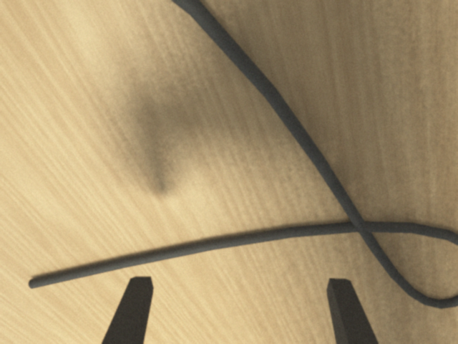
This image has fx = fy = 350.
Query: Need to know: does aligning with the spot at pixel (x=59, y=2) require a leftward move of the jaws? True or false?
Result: true
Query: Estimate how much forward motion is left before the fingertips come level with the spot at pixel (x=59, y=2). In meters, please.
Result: Estimated 0.036 m.
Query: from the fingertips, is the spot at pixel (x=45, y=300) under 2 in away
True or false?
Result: false
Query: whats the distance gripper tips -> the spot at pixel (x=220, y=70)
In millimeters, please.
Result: Something like 70 mm.
